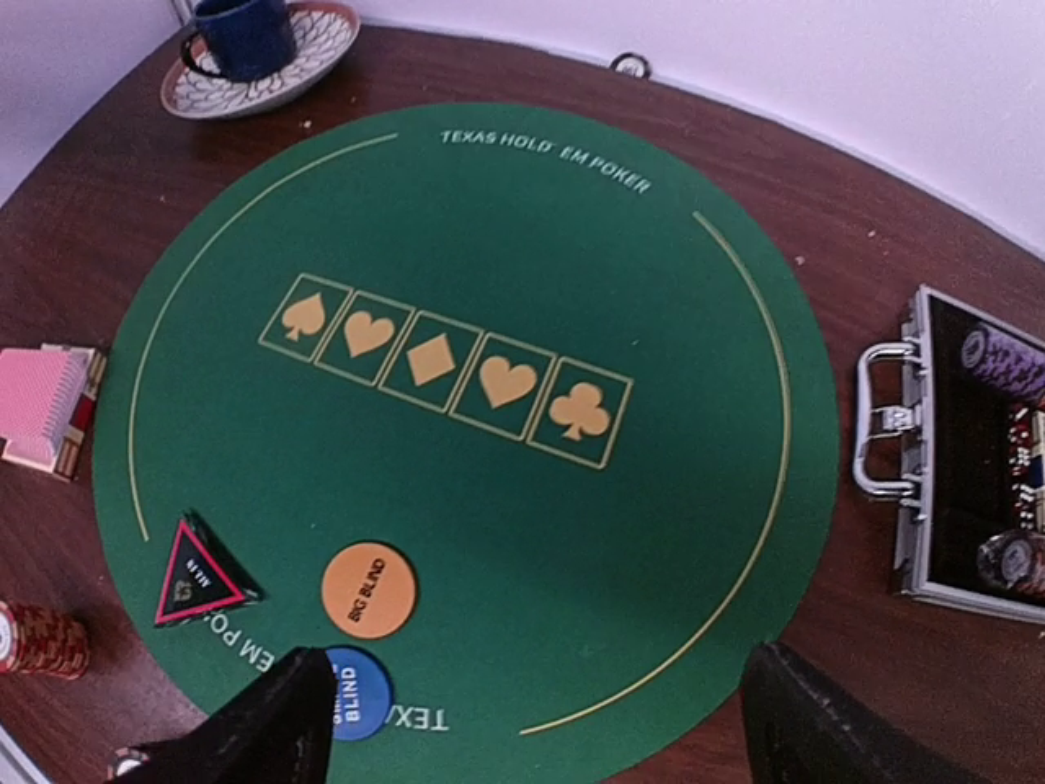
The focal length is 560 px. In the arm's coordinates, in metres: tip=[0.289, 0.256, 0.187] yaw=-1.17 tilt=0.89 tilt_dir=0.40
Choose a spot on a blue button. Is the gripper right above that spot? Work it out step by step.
Blue button: pixel (364, 686)
Going straight down, the gripper lands at: (539, 664)
Offset right in the picture: about -0.086 m
Offset up in the picture: about -0.014 m
Picture right, in the arm's axes = (cos(yaw), sin(yaw)) = (cos(-1.17), sin(-1.17)) = (0.390, -0.921)
Picture up, in the arm's axes = (-sin(yaw), cos(yaw)) = (0.921, 0.390)
Move = offset right * picture right + offset up * picture up = -0.086 * (0.390, -0.921) + (-0.014) * (0.921, 0.390) = (-0.046, 0.074) m
New position = tip + move = (0.289, 0.256) + (-0.046, 0.074) = (0.243, 0.330) m
Distance to move = sqrt((-0.046)^2 + 0.074^2) = 0.087 m
Lined up (within 0.02 m)? 0.087 >= 0.02, so no
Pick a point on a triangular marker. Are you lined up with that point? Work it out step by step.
Triangular marker: pixel (198, 587)
Going straight down, the gripper lands at: (539, 664)
Offset right in the picture: about -0.184 m
Offset up in the picture: about 0.027 m
Picture right, in the arm's axes = (cos(yaw), sin(yaw)) = (cos(-1.17), sin(-1.17)) = (0.390, -0.921)
Picture up, in the arm's axes = (-sin(yaw), cos(yaw)) = (0.921, 0.390)
Move = offset right * picture right + offset up * picture up = -0.184 * (0.390, -0.921) + 0.027 * (0.921, 0.390) = (-0.047, 0.180) m
New position = tip + move = (0.289, 0.256) + (-0.047, 0.180) = (0.242, 0.436) m
Distance to move = sqrt((-0.047)^2 + 0.180^2) = 0.186 m
Lined up (within 0.02 m)? 0.186 >= 0.02, so no
